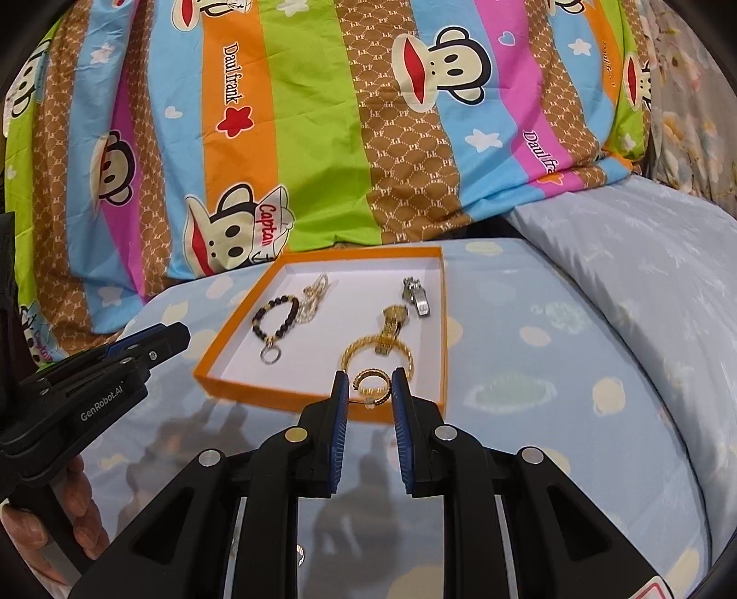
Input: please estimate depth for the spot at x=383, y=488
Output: about 15.3 cm
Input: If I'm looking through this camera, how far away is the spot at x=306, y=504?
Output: about 14.9 cm
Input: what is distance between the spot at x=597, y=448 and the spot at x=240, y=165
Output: about 57.3 cm
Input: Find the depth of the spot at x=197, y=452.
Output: about 18.2 cm
